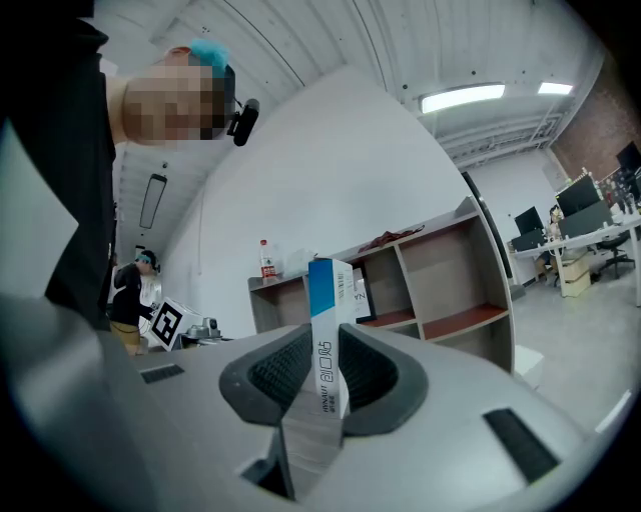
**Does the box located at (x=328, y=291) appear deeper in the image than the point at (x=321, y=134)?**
no

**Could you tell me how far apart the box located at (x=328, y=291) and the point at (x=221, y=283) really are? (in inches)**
47.8

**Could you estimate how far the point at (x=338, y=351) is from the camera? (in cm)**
10.6

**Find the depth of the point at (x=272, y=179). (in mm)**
882

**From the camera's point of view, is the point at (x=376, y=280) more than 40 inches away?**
no

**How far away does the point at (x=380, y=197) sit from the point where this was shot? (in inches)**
22.3

